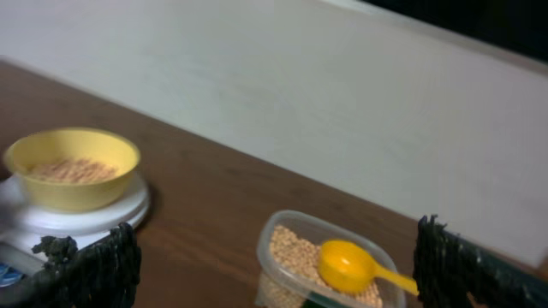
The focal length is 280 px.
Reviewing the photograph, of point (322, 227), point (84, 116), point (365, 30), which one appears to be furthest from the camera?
point (84, 116)

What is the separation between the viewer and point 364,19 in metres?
0.524

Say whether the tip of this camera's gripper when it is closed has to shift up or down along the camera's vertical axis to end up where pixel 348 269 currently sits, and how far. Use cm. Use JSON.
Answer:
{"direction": "down", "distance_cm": 9.2}

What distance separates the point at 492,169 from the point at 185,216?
61.7 centimetres

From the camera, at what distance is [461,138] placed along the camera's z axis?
566mm

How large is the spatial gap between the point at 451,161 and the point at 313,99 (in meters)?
0.320

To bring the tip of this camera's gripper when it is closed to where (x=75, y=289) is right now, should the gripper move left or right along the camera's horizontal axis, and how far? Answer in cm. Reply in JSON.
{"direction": "left", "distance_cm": 4.9}

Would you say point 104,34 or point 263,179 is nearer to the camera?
point 263,179

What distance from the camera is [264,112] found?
0.610 metres

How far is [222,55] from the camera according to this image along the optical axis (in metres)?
0.581

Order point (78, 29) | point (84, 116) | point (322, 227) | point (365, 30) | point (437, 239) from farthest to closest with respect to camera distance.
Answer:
1. point (78, 29)
2. point (84, 116)
3. point (365, 30)
4. point (322, 227)
5. point (437, 239)

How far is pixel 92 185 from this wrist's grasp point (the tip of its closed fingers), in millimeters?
257

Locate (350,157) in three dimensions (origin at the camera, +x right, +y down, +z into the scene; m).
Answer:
(0.176, 0.012, 0.617)

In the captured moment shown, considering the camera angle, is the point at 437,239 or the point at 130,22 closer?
the point at 437,239

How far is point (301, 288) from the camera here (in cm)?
26.3

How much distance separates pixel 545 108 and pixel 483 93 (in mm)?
114

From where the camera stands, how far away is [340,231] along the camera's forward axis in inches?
13.97

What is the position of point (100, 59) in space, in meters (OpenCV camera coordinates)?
(-0.394, -0.215, 0.635)

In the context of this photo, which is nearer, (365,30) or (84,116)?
(365,30)

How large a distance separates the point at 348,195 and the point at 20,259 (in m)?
0.550

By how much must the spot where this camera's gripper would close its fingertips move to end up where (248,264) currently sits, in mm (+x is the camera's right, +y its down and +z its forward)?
(-29, 108, 258)

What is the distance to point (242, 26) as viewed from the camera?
1.827ft

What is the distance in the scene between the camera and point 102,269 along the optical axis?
7.8cm

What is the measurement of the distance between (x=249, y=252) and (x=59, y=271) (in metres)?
0.322

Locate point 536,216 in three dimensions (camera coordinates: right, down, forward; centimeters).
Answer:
(57.2, 13.9, 59.5)

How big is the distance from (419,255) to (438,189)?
616mm

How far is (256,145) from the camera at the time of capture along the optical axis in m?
0.641
